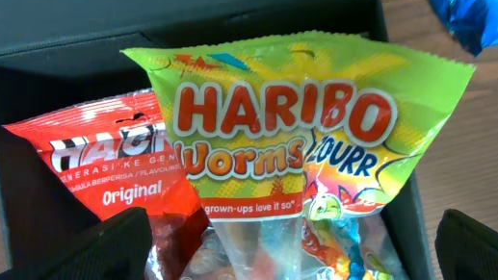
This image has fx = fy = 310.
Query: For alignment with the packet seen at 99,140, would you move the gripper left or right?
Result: left
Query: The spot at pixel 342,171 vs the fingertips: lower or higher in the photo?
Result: higher
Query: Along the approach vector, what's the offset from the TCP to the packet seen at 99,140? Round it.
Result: 7 centimetres
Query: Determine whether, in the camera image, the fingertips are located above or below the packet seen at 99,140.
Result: below
